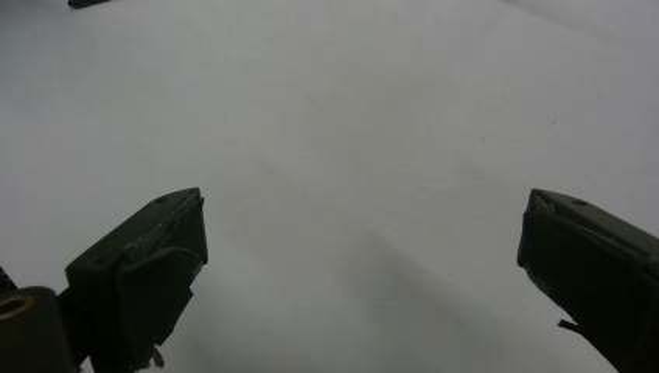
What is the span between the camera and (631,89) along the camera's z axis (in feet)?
0.57

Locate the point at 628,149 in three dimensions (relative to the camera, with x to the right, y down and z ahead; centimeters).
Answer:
(14.5, -1.7, 16.2)

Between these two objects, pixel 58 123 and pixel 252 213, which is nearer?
pixel 252 213

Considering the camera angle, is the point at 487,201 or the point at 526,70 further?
the point at 526,70

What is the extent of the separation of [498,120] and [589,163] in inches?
1.81

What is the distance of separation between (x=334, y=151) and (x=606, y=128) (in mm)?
136

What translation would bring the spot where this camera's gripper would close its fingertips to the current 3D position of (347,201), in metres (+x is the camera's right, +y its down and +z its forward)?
(0.000, 0.001, 0.046)

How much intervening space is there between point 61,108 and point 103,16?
72mm

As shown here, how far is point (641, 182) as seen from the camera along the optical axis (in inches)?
6.10

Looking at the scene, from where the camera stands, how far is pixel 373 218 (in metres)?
0.15

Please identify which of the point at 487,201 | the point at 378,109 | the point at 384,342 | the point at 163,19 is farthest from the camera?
the point at 163,19

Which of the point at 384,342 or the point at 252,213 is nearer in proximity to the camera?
the point at 384,342

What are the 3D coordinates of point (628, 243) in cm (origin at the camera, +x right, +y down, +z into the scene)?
(5.6, 1.1, 6.3)

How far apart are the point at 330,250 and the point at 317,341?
37 mm

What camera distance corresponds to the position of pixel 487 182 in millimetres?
159

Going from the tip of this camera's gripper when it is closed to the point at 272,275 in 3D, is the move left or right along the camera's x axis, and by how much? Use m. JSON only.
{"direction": "left", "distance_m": 0.033}

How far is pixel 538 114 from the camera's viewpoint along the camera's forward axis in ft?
0.56

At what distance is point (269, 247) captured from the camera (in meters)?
0.15

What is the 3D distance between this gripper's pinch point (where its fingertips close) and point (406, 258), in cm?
4.9

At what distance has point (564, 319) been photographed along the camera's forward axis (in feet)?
0.44

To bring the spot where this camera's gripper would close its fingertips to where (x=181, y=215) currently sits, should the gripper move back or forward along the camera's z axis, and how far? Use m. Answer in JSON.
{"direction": "back", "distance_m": 0.035}

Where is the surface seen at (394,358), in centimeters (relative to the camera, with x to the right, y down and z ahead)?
(2.5, 6.7, 13.2)

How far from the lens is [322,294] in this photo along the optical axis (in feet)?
0.47

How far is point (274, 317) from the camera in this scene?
0.14m

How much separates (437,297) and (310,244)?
5.8 centimetres

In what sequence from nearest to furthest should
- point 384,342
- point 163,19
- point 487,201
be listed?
point 384,342 < point 487,201 < point 163,19

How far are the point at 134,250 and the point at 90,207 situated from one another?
128mm
